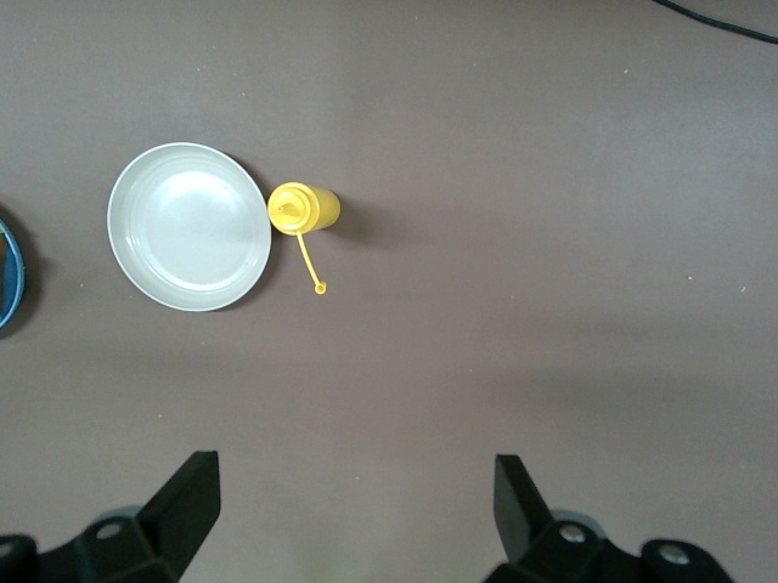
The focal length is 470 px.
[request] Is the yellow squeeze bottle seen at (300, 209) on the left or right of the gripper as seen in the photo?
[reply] Left
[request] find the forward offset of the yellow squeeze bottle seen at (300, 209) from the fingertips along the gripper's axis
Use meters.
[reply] About 0.268 meters
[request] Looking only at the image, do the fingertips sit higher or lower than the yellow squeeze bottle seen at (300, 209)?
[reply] Lower
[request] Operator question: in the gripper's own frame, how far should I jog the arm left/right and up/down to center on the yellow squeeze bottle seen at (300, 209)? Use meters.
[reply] Left: 0.068 meters, up: 0.104 meters
